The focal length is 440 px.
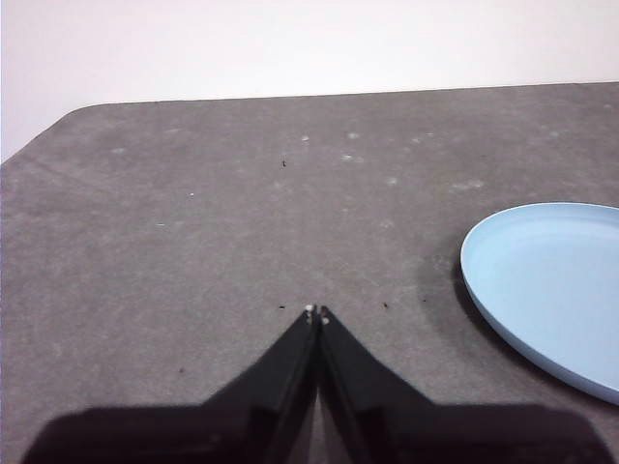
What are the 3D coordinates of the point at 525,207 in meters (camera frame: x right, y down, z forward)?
(0.173, -0.021, 0.366)

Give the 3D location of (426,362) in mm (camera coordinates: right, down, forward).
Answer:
(65, 78, 263)

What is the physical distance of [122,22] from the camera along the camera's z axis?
26.64 inches

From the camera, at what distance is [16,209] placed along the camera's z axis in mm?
434

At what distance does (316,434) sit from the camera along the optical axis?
0.229m

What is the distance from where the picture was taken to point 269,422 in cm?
6.7

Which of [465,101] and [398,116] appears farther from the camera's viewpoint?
[465,101]

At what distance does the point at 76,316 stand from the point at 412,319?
0.229 meters

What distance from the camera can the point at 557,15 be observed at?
71.5 cm

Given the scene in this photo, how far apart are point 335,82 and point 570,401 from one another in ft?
2.045

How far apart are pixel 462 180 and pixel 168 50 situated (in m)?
0.511

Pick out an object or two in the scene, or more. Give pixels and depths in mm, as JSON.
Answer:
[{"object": "plate", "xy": [546, 284], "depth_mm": 314}]

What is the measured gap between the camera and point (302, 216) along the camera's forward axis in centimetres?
41.1

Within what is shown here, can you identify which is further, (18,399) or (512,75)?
(512,75)

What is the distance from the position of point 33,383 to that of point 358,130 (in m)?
0.473

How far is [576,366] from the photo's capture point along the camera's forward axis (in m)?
0.255

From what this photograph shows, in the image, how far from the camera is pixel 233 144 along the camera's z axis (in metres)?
0.570

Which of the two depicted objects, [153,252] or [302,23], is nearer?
[153,252]
